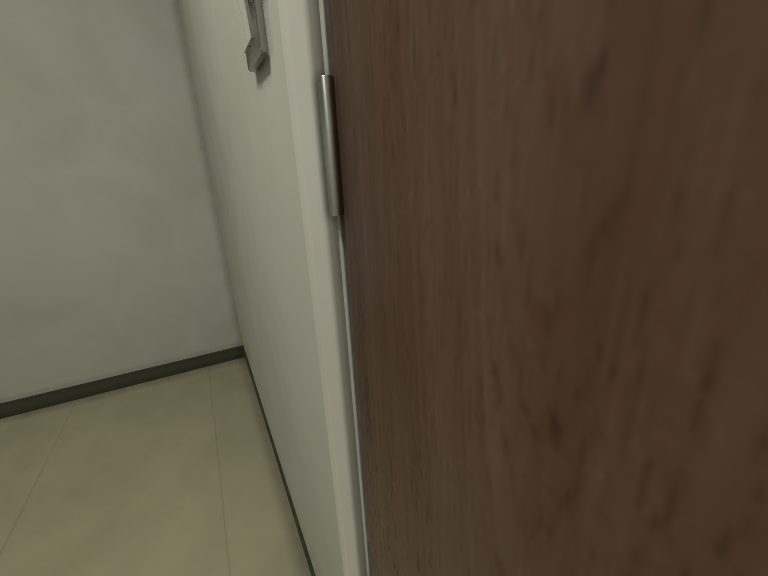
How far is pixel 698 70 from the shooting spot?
2.85 inches

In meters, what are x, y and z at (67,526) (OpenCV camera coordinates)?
(-1.002, 0.755, 1.132)

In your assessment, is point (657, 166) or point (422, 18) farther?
point (422, 18)

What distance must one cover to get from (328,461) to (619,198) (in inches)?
19.00

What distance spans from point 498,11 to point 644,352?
11.0 cm

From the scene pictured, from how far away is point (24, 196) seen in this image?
1.501 metres

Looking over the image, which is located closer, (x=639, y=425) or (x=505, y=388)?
(x=639, y=425)

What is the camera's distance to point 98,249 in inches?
65.51

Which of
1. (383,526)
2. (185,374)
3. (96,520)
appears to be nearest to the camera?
(383,526)

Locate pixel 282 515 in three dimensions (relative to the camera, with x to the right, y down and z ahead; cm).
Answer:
(-32.2, 72.3, 113.7)

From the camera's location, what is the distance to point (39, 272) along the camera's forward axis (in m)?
1.589

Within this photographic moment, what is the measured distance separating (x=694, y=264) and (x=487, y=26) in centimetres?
9.5

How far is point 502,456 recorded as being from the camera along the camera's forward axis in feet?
0.496

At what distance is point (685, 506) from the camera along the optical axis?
0.295 ft

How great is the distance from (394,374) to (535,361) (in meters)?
0.124

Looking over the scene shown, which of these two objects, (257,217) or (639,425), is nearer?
(639,425)

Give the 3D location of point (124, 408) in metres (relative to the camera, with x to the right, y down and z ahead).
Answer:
(-1.230, 0.571, 1.696)

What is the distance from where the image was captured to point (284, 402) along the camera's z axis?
0.801 m

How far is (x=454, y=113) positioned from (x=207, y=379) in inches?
82.16

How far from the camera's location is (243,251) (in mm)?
1003

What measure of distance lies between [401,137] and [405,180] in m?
0.020

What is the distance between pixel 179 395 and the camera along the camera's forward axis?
5.829 ft

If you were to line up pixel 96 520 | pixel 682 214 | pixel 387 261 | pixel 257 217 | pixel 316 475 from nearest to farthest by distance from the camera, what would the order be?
1. pixel 682 214
2. pixel 387 261
3. pixel 316 475
4. pixel 257 217
5. pixel 96 520
